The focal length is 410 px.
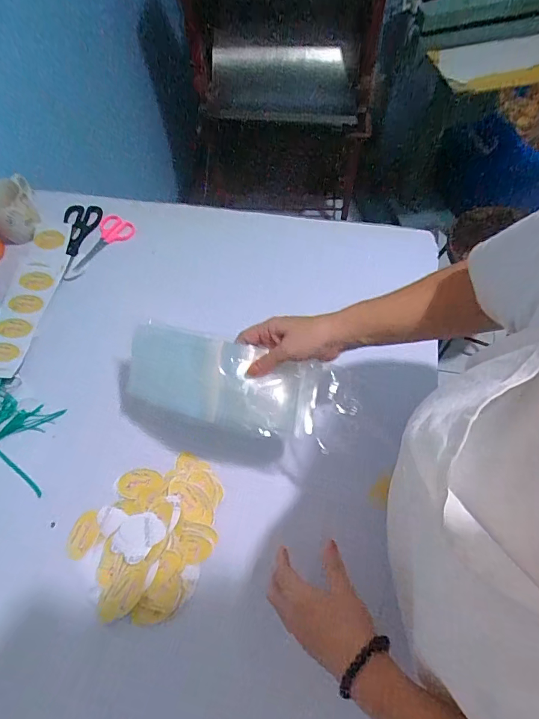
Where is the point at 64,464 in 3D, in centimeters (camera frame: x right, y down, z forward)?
(-31.1, 15.9, 62.5)

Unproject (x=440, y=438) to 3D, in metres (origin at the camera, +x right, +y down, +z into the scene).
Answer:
(0.104, 0.048, 0.252)

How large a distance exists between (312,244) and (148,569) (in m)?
0.662

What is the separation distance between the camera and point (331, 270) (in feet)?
3.061

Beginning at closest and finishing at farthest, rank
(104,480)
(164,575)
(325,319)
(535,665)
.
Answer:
(535,665) → (325,319) → (164,575) → (104,480)

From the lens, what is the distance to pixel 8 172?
2.605ft

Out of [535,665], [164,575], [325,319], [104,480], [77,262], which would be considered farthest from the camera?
[77,262]

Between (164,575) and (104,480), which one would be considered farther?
(104,480)

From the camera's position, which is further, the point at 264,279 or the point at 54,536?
the point at 264,279

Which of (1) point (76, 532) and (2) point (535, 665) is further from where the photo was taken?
(1) point (76, 532)

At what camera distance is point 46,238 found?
807mm

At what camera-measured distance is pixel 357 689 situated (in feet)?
1.153

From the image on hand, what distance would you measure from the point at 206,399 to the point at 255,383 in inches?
2.52

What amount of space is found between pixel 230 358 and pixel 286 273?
485mm

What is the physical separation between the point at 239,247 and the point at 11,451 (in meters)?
0.565

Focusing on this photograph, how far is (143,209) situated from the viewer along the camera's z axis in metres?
0.830

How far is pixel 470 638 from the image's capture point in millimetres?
250

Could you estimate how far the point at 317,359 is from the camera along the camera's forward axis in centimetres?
48.7

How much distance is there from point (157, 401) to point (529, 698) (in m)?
0.441

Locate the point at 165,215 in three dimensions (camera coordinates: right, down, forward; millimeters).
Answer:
(-211, -289, 830)

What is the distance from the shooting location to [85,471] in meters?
0.625

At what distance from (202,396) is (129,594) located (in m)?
0.272

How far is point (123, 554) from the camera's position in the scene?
1.779 feet
